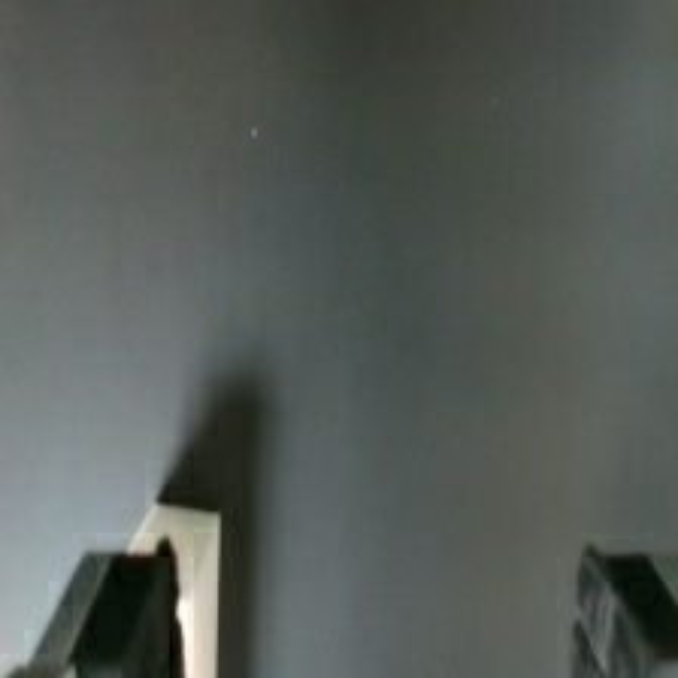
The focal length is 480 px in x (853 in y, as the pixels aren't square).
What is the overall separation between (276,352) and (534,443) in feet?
0.260

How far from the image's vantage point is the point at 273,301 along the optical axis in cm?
14.2

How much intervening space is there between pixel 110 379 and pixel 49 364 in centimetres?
1.8

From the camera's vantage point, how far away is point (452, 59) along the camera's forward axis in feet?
0.435

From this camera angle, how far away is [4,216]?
0.140 m

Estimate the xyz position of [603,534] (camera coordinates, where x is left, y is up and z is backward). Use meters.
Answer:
(-0.080, -0.035, -0.148)

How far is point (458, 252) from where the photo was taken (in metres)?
0.139

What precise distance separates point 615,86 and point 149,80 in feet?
0.427

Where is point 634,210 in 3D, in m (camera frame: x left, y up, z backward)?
(-0.083, 0.020, -0.137)

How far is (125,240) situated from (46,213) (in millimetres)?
23

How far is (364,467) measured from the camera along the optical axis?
0.482ft

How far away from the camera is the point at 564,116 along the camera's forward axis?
0.134m

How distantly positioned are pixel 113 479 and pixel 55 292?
36 millimetres

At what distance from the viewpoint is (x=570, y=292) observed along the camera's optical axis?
140mm

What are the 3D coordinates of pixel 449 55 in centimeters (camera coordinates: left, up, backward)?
(-2.9, 4.3, -13.3)

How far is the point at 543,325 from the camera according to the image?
0.141 metres

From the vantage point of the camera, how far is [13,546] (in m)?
0.151
